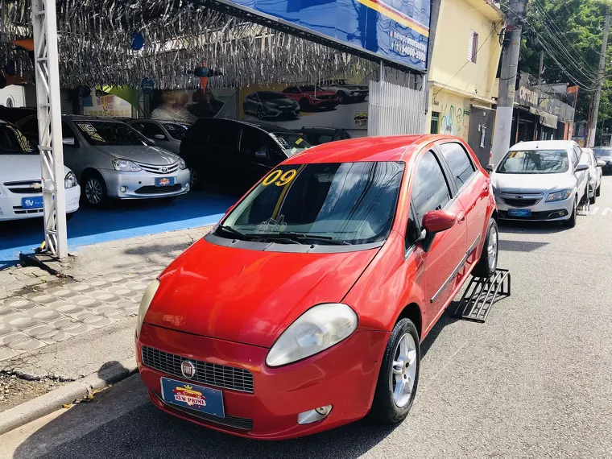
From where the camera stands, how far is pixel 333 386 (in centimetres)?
264

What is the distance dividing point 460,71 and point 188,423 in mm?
18588

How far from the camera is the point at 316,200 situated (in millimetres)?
3812

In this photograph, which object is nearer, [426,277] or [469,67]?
[426,277]

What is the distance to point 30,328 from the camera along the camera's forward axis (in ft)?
14.9

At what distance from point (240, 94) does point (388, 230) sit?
17.7m

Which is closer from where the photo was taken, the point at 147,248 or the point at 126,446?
the point at 126,446

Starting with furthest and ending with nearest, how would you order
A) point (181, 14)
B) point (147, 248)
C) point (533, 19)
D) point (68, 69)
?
point (533, 19)
point (68, 69)
point (181, 14)
point (147, 248)

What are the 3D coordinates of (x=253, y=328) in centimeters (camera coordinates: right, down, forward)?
(-28, 52, 267)

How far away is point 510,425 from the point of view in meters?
3.10

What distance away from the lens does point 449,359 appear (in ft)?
13.3

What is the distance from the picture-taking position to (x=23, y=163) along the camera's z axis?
7168 millimetres

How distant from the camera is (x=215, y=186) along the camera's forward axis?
484 inches

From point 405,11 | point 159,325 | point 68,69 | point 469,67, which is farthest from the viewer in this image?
point 469,67

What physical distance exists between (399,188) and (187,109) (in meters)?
19.8

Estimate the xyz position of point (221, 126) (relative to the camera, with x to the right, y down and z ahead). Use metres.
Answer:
(-1.94, -2.37, 11.55)

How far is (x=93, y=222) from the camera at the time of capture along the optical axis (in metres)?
8.33

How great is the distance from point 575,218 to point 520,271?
412 centimetres

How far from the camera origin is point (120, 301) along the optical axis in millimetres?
5285

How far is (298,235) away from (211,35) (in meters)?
9.27

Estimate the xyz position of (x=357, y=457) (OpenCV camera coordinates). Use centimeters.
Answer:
(29, 127, 281)

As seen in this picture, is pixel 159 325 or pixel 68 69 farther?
pixel 68 69

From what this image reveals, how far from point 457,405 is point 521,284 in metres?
3.13
